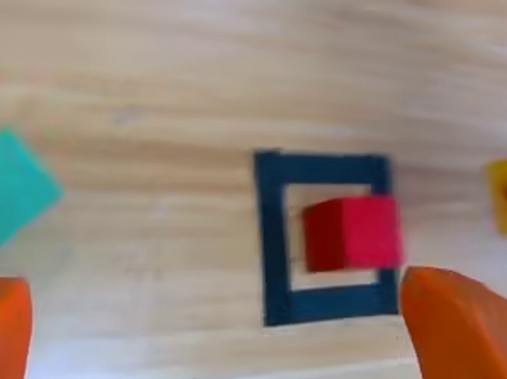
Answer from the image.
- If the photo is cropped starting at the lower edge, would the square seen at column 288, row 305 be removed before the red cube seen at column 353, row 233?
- Yes
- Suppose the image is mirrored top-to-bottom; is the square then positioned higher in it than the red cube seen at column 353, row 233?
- Yes
